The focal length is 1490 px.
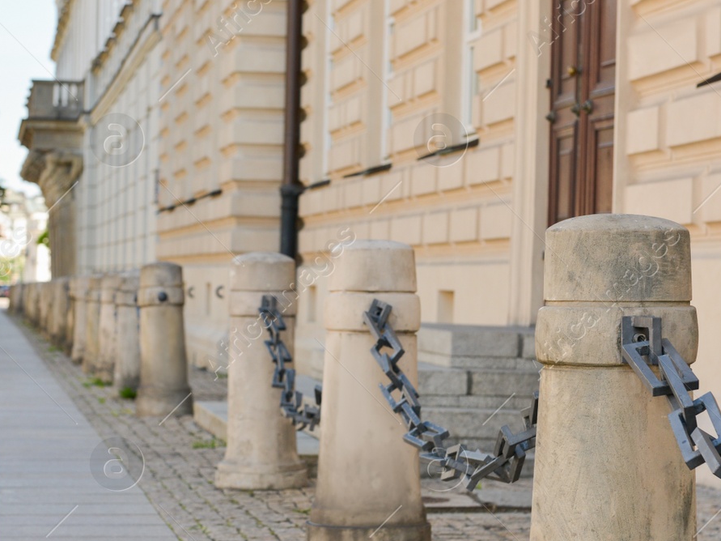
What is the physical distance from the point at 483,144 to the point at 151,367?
3683 mm

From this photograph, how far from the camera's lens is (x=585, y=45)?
36.5ft

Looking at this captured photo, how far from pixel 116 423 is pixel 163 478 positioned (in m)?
3.80

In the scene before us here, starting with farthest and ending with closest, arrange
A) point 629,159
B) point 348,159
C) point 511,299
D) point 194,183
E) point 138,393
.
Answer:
point 194,183
point 348,159
point 138,393
point 511,299
point 629,159

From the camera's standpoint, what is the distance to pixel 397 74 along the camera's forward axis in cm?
1506

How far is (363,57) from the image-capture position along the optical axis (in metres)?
16.1

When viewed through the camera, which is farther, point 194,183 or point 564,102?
point 194,183

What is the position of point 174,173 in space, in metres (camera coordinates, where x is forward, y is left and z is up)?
(26.81, 3.36, 1.75)

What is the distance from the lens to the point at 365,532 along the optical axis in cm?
619

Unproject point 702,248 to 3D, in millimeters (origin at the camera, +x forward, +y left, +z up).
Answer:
(8996, -2033, 131)

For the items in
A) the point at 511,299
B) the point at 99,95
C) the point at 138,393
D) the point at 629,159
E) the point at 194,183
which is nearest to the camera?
the point at 629,159

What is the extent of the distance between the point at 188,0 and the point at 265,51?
17.7ft

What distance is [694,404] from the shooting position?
3382 millimetres

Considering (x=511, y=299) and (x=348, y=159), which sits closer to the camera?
(x=511, y=299)

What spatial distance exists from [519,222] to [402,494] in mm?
5854

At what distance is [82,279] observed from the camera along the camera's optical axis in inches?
870

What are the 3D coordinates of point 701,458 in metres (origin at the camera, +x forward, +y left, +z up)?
(3.28, -0.74, -0.41)

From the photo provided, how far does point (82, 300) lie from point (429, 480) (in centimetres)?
1365

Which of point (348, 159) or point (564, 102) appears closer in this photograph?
point (564, 102)

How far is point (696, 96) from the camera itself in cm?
901

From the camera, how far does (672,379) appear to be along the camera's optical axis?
3461 millimetres

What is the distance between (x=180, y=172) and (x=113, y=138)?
10.9 metres

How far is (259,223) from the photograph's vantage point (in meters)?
20.4
